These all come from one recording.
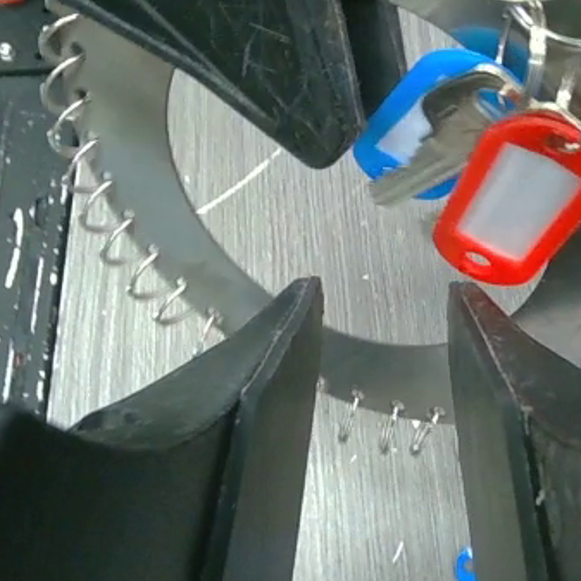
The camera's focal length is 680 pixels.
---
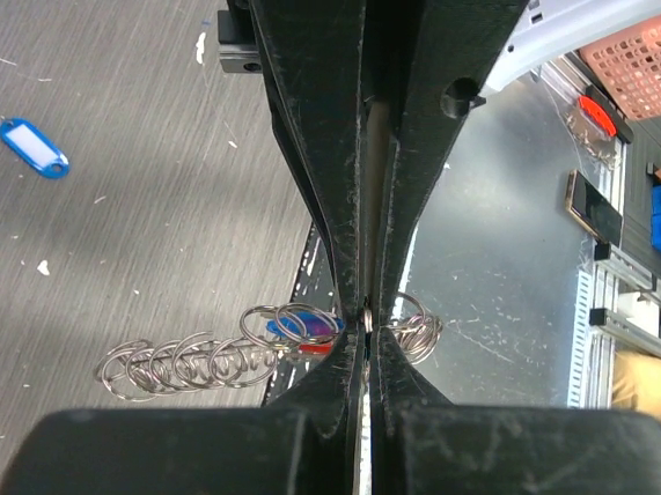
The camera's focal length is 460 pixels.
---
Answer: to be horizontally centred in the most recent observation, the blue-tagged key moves right.
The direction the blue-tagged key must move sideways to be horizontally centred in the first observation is left.
